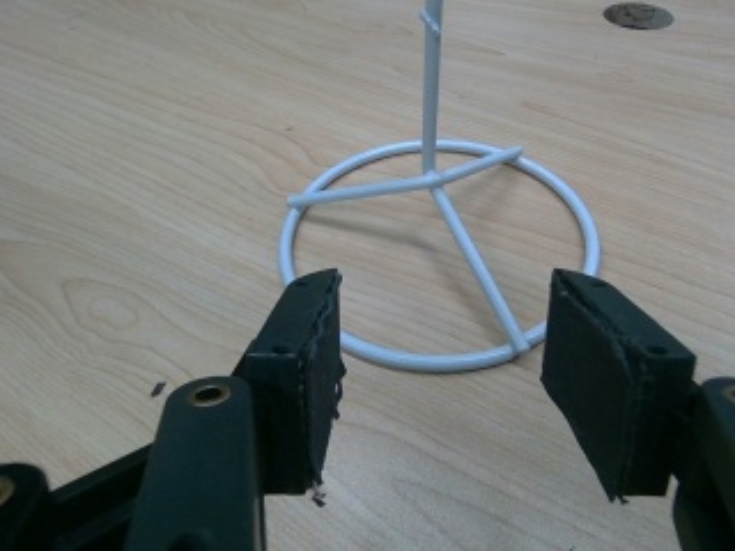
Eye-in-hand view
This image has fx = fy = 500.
pixel [559, 288] compared to pixel [375, 51], nearer: pixel [559, 288]
pixel [710, 132] compared to pixel [168, 352], nearer: pixel [168, 352]
pixel [462, 30] compared to pixel [240, 125], nearer: pixel [240, 125]
depth to pixel [267, 425] (centimeters): 7
